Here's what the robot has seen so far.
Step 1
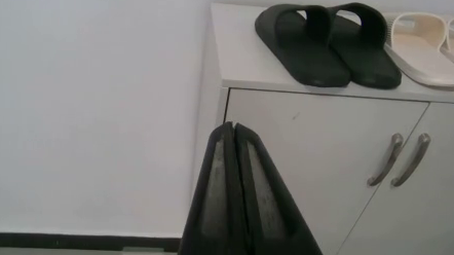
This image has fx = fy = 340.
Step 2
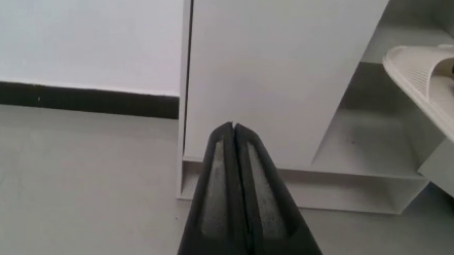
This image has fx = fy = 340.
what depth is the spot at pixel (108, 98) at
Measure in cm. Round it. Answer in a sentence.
The distance between the camera and the spot at pixel (108, 98) comes out to 56 centimeters.
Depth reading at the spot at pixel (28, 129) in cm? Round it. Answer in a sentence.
The distance from the camera to the spot at pixel (28, 129) is 55 centimeters.
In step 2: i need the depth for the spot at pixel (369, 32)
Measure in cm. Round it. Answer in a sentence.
Relative to the camera, the spot at pixel (369, 32) sits at a depth of 31 centimeters.
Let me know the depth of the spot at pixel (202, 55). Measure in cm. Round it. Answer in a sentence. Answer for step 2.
The spot at pixel (202, 55) appears at a camera distance of 31 centimeters.
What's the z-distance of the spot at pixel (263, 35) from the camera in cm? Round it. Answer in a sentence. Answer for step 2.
The distance between the lens and the spot at pixel (263, 35) is 31 centimeters.
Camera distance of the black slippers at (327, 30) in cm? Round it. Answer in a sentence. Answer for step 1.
The estimated depth of the black slippers at (327, 30) from the camera is 29 centimeters.
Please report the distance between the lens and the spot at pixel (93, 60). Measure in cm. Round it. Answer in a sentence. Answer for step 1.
Seen from the camera, the spot at pixel (93, 60) lies at a depth of 41 centimeters.
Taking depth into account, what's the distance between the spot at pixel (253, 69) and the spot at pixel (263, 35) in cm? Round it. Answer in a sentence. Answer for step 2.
A straight line from the spot at pixel (253, 69) to the spot at pixel (263, 35) would be 3 centimeters long.
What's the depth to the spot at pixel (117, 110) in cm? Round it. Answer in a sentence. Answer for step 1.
The scene depth at the spot at pixel (117, 110) is 46 centimeters.
